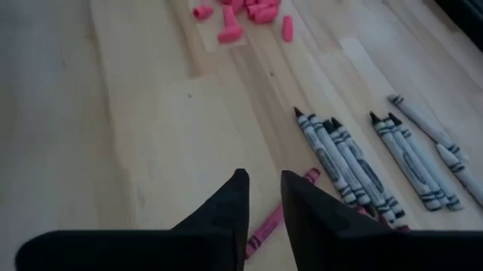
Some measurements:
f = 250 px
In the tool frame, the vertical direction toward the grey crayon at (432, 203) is down.
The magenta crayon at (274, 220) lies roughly 8 cm from the fingertips.
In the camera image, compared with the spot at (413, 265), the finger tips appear higher.
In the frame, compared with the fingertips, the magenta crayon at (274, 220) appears lower.
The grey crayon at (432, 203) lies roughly 16 cm from the fingertips.
